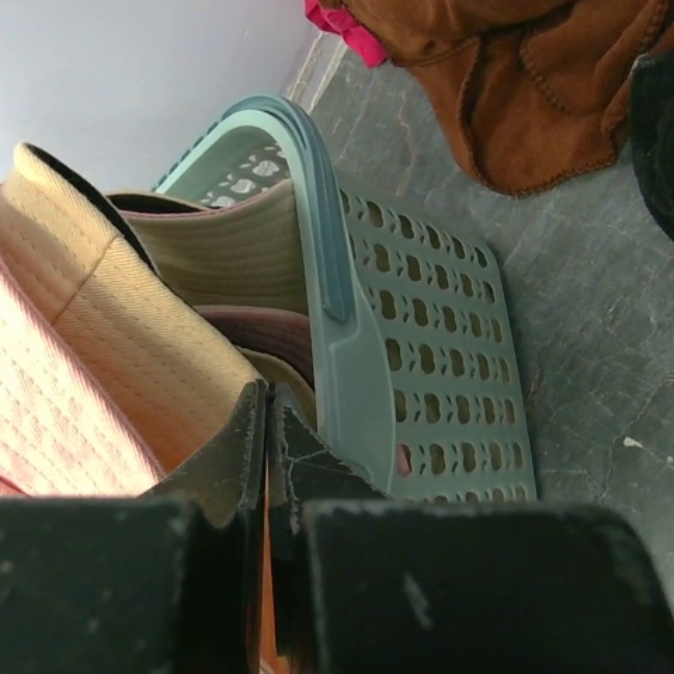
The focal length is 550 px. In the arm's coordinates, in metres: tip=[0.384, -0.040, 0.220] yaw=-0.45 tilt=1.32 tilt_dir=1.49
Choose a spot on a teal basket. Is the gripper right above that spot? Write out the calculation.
Teal basket: pixel (420, 407)
Spot straight below the gripper: (617, 430)
Error right in the picture ≈ -0.029 m
Error up in the picture ≈ 0.007 m
Picture right, in the arm's axes = (cos(yaw), sin(yaw)) = (cos(-0.45), sin(-0.45)) = (0.900, -0.435)
Picture up, in the arm's axes = (-sin(yaw), cos(yaw)) = (0.435, 0.900)
Move = error right * picture right + error up * picture up = -0.029 * (0.900, -0.435) + 0.007 * (0.435, 0.900) = (-0.023, 0.019) m
Goal = tip + move = (0.384, -0.040) + (-0.023, 0.019) = (0.361, -0.021) m
Length of the move = sqrt((-0.023)^2 + 0.019^2) = 0.030 m
Lined up (within 0.02 m)? 0.030 >= 0.02, so no
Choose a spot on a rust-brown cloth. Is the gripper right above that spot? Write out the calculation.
Rust-brown cloth: pixel (525, 77)
Spot straight below the gripper: (617, 430)
Error right in the picture ≈ -0.012 m
Error up in the picture ≈ 0.200 m
Picture right, in the arm's axes = (cos(yaw), sin(yaw)) = (cos(-0.45), sin(-0.45)) = (0.900, -0.435)
Picture up, in the arm's axes = (-sin(yaw), cos(yaw)) = (0.435, 0.900)
Move = error right * picture right + error up * picture up = -0.012 * (0.900, -0.435) + 0.200 * (0.435, 0.900) = (0.076, 0.185) m
Goal = tip + move = (0.384, -0.040) + (0.076, 0.185) = (0.460, 0.145) m
Length of the move = sqrt(0.076^2 + 0.185^2) = 0.200 m
Lined up (within 0.02 m)? 0.200 >= 0.02, so no
